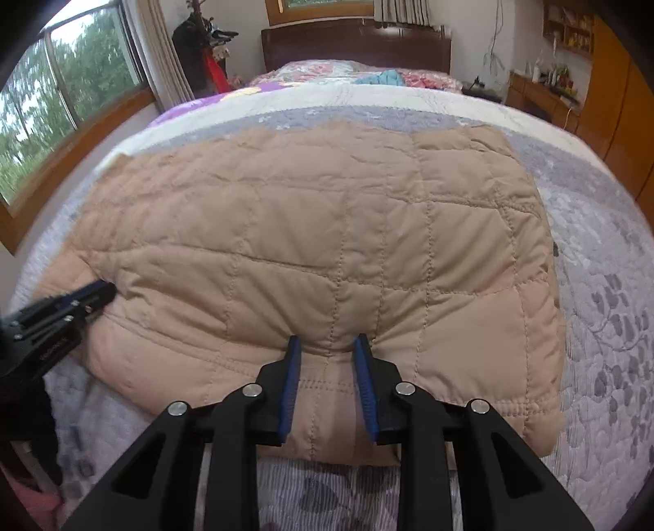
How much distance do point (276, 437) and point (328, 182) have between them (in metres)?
0.129

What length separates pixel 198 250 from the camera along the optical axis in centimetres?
12.6

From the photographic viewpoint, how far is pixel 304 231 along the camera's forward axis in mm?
123

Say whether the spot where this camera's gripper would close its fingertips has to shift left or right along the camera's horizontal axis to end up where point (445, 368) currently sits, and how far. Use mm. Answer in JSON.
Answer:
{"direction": "right", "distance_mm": 49}

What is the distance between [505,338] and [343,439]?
0.085 metres

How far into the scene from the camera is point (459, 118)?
11.25 inches

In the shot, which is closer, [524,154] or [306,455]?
[306,455]

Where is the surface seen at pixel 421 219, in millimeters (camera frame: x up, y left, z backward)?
(30, -49, -119)

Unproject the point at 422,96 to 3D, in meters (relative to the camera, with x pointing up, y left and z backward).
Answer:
(0.340, -0.178, -0.350)

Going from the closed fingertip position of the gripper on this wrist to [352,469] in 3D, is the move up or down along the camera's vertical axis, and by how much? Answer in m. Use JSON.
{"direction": "down", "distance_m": 0.060}

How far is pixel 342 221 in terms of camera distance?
0.405 ft

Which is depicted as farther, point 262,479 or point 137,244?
point 137,244

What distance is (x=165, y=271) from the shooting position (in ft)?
0.408

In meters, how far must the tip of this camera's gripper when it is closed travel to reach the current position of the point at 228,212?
0.095

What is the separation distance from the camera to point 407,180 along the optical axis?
0.135 meters

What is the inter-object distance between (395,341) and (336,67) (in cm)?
225.5

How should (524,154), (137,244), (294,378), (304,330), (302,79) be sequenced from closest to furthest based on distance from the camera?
(294,378), (304,330), (137,244), (524,154), (302,79)

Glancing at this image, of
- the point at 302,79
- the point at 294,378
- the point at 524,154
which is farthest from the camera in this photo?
the point at 302,79

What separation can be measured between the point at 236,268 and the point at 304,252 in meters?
0.035

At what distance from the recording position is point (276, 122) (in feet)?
1.016

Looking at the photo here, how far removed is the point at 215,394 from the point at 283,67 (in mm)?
2485

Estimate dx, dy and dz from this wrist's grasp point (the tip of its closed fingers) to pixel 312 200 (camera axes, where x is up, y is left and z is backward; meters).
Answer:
(0.078, 0.009, -0.001)

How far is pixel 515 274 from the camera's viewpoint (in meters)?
0.105

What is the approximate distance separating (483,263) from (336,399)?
0.314 ft

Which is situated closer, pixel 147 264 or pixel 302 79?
pixel 147 264

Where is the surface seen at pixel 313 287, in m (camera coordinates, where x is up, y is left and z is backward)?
(-0.004, 0.006, -0.114)

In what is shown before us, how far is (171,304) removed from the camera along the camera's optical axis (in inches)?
4.71
